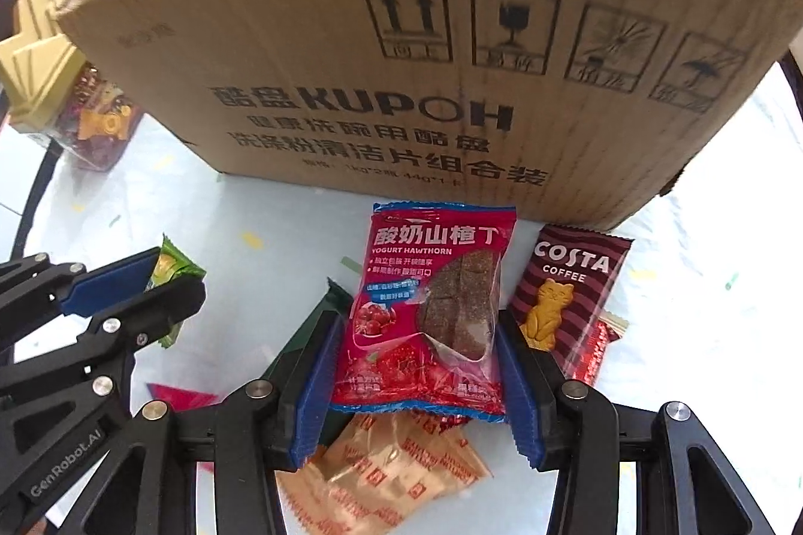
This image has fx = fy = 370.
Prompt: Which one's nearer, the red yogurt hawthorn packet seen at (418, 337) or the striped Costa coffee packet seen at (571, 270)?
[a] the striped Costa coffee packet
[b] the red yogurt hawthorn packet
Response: [b] the red yogurt hawthorn packet

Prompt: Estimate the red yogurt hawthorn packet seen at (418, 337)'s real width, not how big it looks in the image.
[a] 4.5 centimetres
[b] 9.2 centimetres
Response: [a] 4.5 centimetres

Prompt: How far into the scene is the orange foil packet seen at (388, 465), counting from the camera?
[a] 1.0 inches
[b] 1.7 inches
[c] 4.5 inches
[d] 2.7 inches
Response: [c] 4.5 inches

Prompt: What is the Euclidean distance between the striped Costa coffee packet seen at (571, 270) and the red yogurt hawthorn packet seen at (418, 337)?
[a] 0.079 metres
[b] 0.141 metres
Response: [a] 0.079 metres

